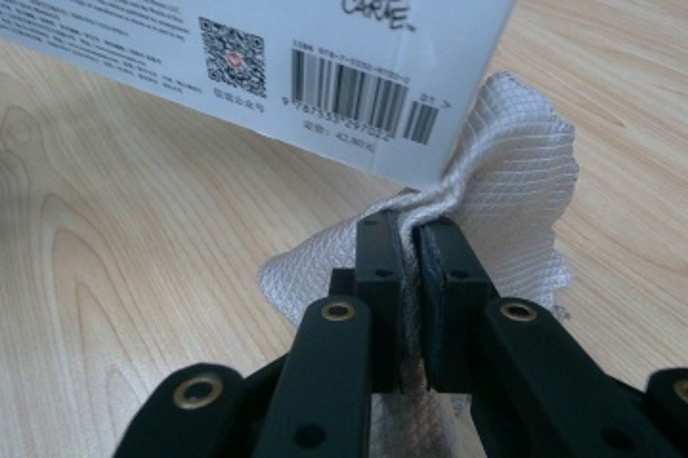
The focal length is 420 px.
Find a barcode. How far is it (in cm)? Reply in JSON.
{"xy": [358, 96], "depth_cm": 8.7}
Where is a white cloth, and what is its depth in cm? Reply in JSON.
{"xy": [501, 193], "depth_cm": 11.7}
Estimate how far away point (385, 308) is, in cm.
7.7
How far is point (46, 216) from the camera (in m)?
0.216
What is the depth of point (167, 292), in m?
0.188
